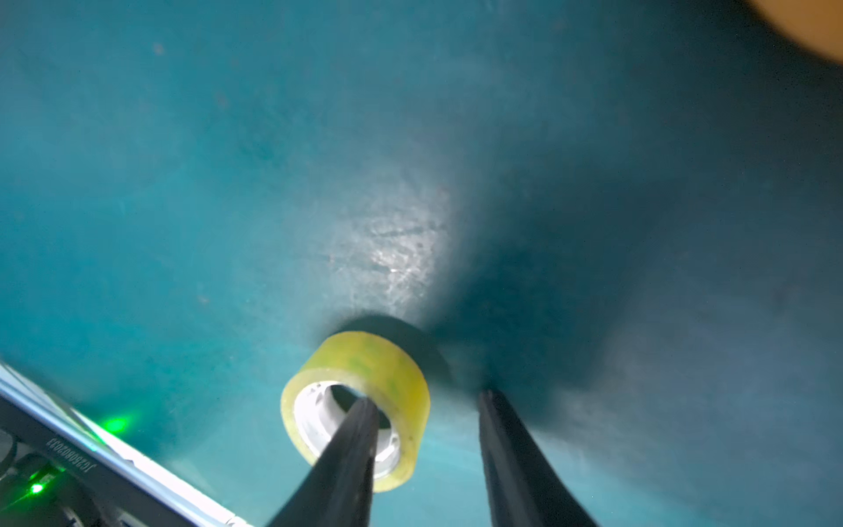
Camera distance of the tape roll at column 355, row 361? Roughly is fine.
About 9 centimetres.
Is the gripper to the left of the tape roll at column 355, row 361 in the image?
No.
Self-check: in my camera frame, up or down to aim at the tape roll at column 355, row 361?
Up.
